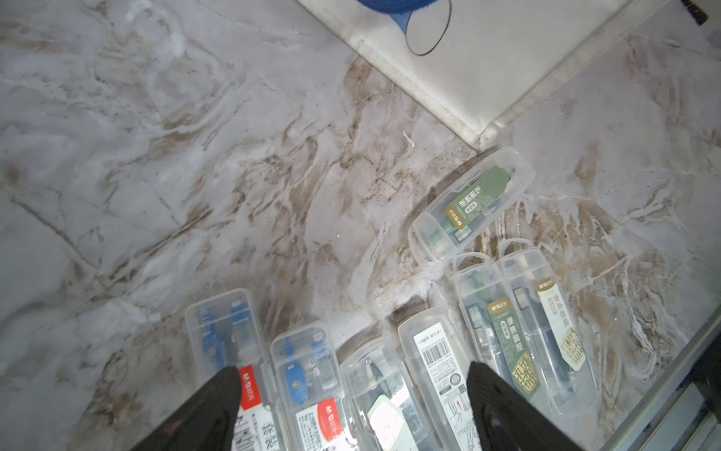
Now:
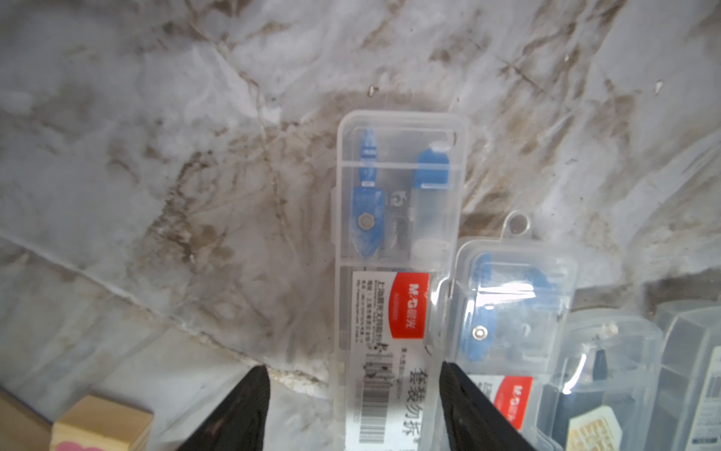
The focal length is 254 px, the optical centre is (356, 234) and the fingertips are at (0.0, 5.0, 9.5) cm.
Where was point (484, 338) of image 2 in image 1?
[298, 386]
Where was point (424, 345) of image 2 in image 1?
[264, 407]
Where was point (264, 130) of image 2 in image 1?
[152, 326]
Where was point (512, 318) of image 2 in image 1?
[306, 368]
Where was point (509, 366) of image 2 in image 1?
[318, 397]
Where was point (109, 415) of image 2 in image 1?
out of view
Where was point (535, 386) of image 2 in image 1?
[337, 402]
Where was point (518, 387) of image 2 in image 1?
[328, 407]
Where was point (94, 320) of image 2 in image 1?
out of view
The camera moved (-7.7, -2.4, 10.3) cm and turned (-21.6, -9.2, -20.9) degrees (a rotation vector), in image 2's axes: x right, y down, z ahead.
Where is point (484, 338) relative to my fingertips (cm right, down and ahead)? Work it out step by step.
Match in image 1: (298, 386)
Lens distortion: small
Without the rotation = (298, 386) rotated by (21.6, 9.2, 20.9) degrees = (317, 256)
Shift in x = 317 − 484 = -167 px
Pixels from centre = 317 − 356 = -39 px
Depth = (focal length × move right − pixels from centre × move ahead) / shift = (254 × (-7.7) − (-39) × 10.3) / (-167) = (-1955.8 − (-401.7)) / (-167) = -1554.1 / (-167) = 9.3 cm
Right of the camera ≈ 4.7 cm
Down from the camera ≈ 3.6 cm
Offset = (right, down, depth) − fingertips = (4.7, 3.6, 9.3) − (0.0, 5.0, 9.5) = (4.7, -1.4, -0.2) cm
Would closing now pinch that exact spot? maybe
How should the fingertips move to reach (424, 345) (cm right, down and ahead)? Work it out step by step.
Match in image 1: (264, 407)
Lens distortion: small
Without the rotation = (264, 407) rotated by (21.6, 9.2, 20.9) degrees = (287, 260)
Shift in x = 287 − 424 = -137 px
Pixels from centre = 287 − 356 = -69 px
Depth = (focal length × move right − pixels from centre × move ahead) / shift = (254 × (-7.7) − (-69) × 10.3) / (-137) = (-1955.8 − (-710.7)) / (-137) = -1245.1 / (-137) = 9.1 cm
Right of the camera ≈ 2.4 cm
Down from the camera ≈ 3.7 cm
Offset = (right, down, depth) − fingertips = (2.4, 3.7, 9.1) − (0.0, 5.0, 9.5) = (2.4, -1.3, -0.4) cm
Would closing now pinch that exact spot? maybe
